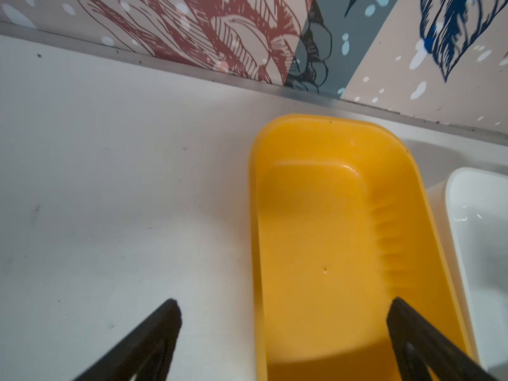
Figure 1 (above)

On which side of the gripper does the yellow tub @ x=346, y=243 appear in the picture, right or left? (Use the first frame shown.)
right

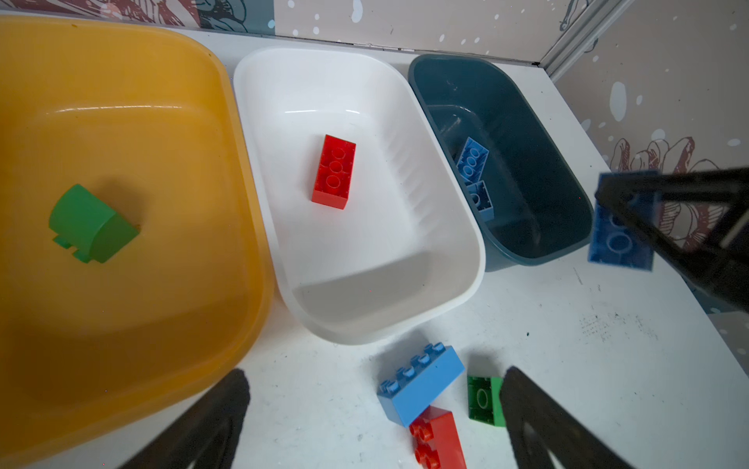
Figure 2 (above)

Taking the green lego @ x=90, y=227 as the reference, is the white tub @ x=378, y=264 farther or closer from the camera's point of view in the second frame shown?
farther

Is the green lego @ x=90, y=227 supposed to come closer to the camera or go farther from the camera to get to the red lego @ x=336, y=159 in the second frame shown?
farther

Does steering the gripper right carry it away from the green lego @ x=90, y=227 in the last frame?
yes

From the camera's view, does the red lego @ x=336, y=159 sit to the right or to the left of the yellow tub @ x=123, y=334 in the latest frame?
right

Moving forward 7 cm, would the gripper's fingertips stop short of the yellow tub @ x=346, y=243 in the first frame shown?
yes

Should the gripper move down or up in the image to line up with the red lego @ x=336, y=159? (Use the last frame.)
up

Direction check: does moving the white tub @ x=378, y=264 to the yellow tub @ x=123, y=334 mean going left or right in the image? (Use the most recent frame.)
left

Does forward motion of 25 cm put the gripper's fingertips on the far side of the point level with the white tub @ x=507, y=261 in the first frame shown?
yes

